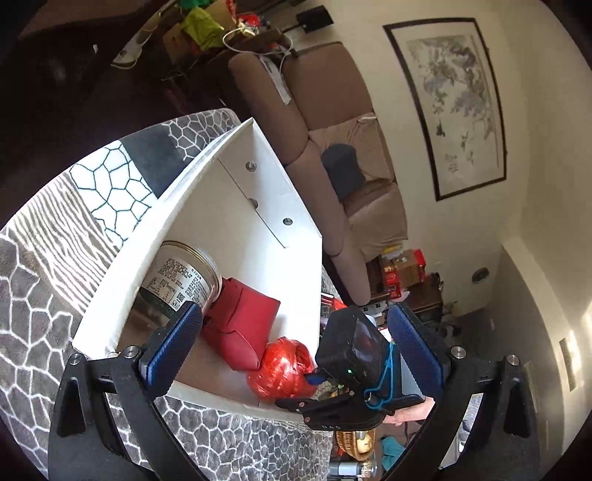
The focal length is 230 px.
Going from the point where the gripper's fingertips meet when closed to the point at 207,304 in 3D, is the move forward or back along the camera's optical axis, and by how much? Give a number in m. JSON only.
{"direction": "forward", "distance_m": 0.072}

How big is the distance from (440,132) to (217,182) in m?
2.01

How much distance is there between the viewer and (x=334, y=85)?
4.180ft

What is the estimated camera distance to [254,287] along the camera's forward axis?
41.1 centimetres

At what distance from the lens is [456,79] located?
1.20 metres

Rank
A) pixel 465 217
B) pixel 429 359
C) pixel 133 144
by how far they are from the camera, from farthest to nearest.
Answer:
pixel 465 217 → pixel 133 144 → pixel 429 359

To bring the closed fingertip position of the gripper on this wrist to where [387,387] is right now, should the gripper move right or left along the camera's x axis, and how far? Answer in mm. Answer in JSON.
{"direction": "right", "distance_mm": 87}

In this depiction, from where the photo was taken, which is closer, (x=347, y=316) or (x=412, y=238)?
(x=347, y=316)

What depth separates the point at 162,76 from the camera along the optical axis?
2.499ft

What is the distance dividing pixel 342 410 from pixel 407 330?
0.17 metres

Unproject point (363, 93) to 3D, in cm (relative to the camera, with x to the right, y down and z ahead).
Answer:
(48.6, -101.6, 131.0)

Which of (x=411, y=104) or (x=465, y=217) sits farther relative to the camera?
(x=465, y=217)

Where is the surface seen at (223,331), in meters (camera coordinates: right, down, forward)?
(-0.083, 0.110, 0.244)

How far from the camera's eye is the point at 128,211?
0.22 metres

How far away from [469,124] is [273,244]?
2157 mm

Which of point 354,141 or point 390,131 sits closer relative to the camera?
point 354,141

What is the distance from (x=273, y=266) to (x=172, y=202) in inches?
13.75

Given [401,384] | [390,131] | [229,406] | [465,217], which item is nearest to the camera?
[229,406]

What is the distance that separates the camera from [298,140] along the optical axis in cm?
109.8

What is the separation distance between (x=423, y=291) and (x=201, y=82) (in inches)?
117.85

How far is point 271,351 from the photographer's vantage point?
268 mm

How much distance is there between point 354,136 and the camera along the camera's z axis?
1417 millimetres

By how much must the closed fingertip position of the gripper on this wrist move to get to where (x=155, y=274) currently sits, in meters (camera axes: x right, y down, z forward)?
(-0.112, -0.005, 0.029)

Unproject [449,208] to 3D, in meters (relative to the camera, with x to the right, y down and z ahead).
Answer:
(1.631, -0.320, 1.991)

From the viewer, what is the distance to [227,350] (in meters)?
0.25

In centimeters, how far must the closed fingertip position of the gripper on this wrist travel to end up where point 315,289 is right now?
31.4

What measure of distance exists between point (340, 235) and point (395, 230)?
778 mm
